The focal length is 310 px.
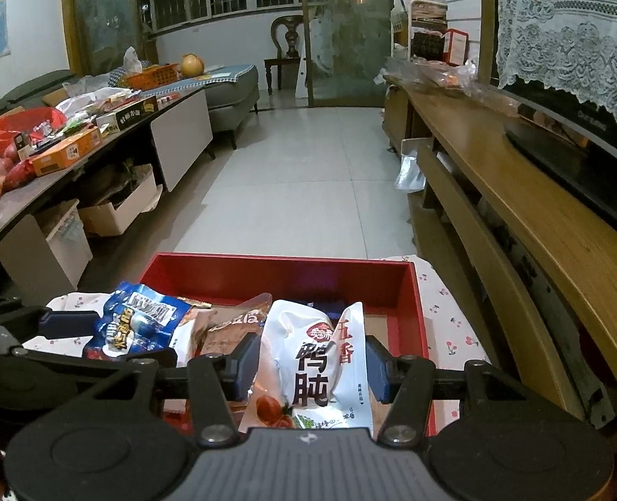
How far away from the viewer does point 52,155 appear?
0.494 m

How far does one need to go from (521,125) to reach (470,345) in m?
0.600

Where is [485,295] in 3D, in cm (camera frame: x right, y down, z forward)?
(33.8, 8.2, 52.4)

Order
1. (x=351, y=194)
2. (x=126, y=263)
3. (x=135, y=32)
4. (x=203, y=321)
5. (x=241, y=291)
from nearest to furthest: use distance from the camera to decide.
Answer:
(x=203, y=321)
(x=241, y=291)
(x=126, y=263)
(x=351, y=194)
(x=135, y=32)

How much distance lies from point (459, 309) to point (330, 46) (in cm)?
252.7

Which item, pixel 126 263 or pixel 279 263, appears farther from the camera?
pixel 126 263

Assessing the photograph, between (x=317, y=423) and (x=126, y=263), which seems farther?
(x=126, y=263)

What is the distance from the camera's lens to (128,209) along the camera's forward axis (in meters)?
0.784

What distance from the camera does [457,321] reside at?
1.064 feet

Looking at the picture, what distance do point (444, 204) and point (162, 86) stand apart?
1.568 metres

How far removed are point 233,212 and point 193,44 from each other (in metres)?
3.148

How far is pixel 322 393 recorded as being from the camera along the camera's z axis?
12.5 cm

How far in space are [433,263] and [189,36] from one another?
3.791 metres

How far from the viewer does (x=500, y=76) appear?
567 millimetres

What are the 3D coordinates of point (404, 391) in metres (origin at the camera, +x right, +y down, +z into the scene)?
(0.025, 0.036, 0.072)

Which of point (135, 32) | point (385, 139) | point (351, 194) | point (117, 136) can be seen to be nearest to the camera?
point (117, 136)

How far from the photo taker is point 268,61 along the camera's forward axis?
2.844 meters

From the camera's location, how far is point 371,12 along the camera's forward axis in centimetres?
194.9

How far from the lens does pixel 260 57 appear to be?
305.3 centimetres

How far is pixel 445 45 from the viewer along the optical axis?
101.9 cm

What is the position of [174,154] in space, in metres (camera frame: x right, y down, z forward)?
(-0.491, -0.361, 1.044)

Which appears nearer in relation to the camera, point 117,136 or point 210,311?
point 210,311

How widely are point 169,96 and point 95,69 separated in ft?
6.847
